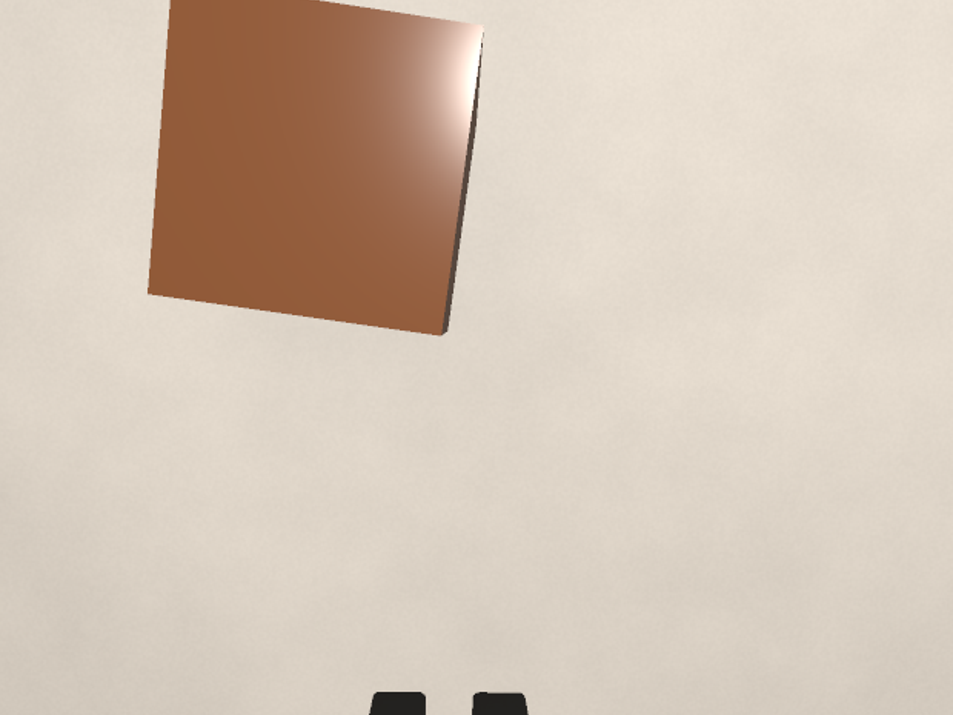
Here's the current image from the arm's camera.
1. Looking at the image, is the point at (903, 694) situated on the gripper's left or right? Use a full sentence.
Aligning the TCP with the point at (903, 694) requires a shift to the right.
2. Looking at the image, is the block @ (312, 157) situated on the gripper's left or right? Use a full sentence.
Aligning the TCP with the block @ (312, 157) requires a shift to the left.
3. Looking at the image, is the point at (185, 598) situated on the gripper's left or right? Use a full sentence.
Aligning the TCP with the point at (185, 598) requires a shift to the left.
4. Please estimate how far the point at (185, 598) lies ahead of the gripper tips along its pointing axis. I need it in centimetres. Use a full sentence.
Depth-wise, along the approach, the point at (185, 598) lies in front of the fingers by 1.9 cm.
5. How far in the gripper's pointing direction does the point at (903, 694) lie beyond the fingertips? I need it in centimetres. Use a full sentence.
Counting only the direction the gripper points, the point at (903, 694) is ahead of the jaw tips by 1.8 cm.
